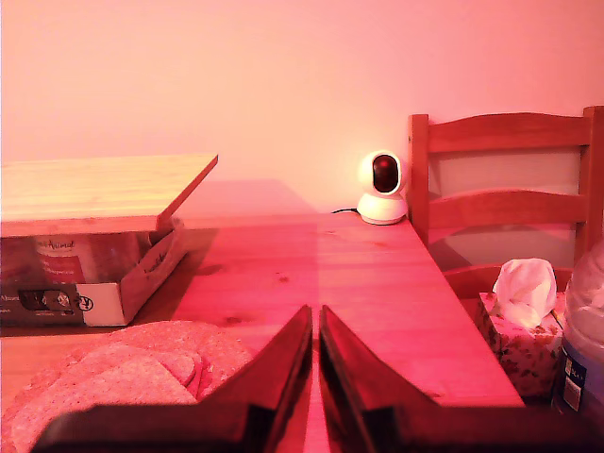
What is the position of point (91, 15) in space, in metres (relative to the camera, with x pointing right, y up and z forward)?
(-0.351, 0.343, 0.699)

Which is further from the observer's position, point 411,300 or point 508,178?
point 508,178

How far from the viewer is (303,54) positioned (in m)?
0.735

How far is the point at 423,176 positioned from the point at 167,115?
473mm

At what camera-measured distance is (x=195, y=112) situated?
76.2 cm

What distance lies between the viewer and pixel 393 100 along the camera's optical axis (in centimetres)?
76.7

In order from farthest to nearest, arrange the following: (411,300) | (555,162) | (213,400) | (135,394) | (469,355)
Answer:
(555,162) → (411,300) → (469,355) → (135,394) → (213,400)

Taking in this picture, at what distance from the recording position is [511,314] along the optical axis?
54.9 cm

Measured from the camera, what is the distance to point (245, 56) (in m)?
0.733

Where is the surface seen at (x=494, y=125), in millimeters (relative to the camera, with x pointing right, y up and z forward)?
(336, 183, 775)

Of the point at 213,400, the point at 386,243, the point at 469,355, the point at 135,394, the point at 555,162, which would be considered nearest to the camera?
the point at 213,400

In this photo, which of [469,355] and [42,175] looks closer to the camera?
[469,355]

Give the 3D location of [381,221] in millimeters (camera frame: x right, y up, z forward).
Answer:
(129, 9, 749)

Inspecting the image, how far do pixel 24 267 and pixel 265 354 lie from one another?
481 millimetres

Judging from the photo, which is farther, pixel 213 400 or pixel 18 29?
pixel 18 29

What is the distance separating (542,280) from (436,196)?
0.314 metres

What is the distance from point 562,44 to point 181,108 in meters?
0.672

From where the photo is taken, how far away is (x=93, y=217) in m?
0.403

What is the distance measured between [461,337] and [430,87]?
0.486 m

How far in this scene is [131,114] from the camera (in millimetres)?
759

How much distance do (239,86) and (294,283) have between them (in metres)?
0.386

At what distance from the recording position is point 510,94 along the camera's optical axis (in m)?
0.772

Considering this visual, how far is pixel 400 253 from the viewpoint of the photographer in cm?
63.7
